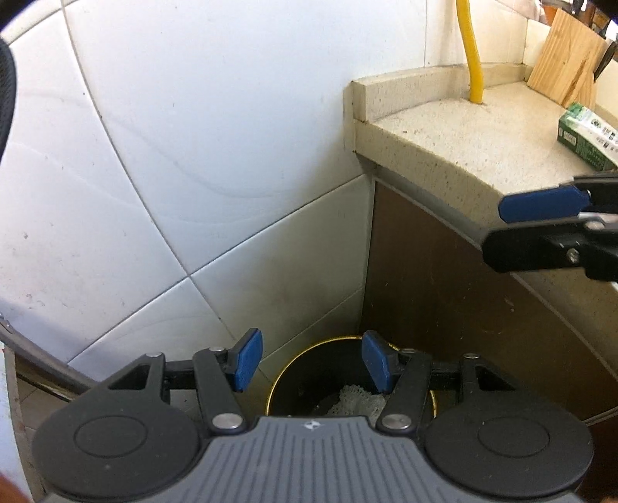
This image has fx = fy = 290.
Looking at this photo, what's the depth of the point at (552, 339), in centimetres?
Roughly 20.0 cm from the viewpoint.
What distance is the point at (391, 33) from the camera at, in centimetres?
It's 20.6 cm away.
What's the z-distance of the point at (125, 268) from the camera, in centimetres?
Depth: 20.1 cm.
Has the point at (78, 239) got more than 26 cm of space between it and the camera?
Nope.
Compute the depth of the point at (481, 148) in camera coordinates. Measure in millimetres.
The depth is 211 mm.
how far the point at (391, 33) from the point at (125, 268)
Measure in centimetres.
That's roughly 32.7 cm.
